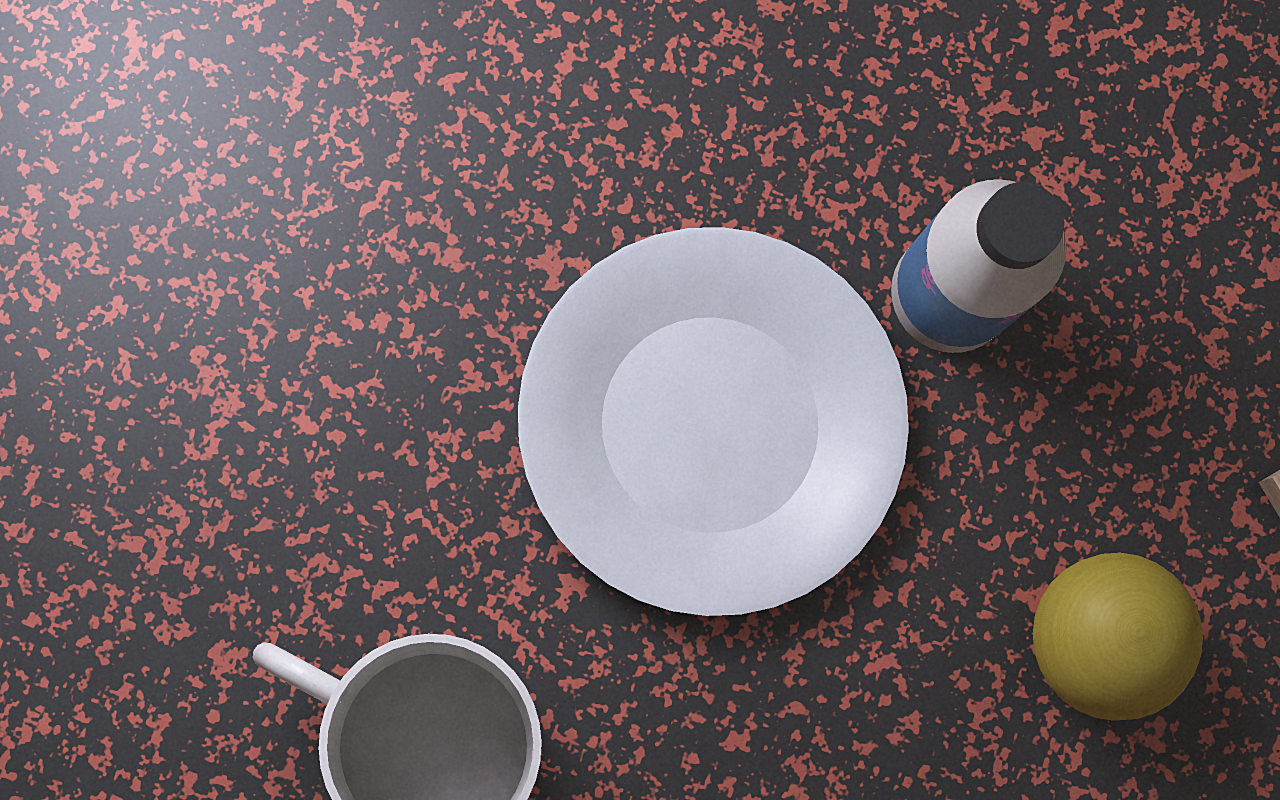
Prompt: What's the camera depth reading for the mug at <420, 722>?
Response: Approximately 98.1 centimetres.

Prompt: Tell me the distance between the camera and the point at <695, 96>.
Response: Roughly 103.2 centimetres.

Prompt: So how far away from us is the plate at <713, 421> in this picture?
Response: It's roughly 100.8 centimetres from the lens.

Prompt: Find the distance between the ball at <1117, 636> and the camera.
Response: Its depth is about 94.4 centimetres.

